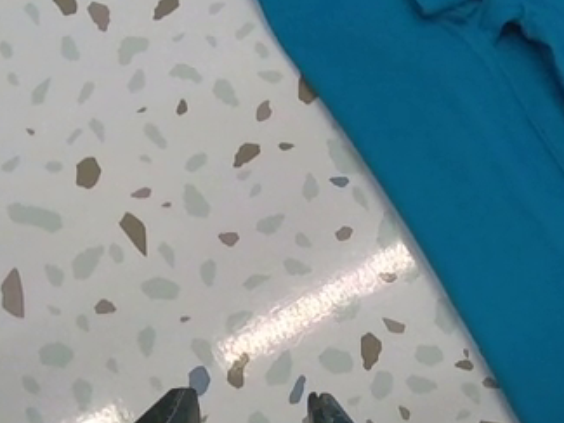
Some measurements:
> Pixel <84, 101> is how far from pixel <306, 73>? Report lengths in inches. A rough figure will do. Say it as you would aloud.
Five inches
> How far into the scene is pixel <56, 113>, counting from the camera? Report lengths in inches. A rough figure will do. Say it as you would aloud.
Sixteen inches
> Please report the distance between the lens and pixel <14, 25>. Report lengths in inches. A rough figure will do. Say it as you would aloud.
Seventeen inches
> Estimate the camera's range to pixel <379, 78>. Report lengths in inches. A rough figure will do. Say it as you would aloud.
Seventeen inches
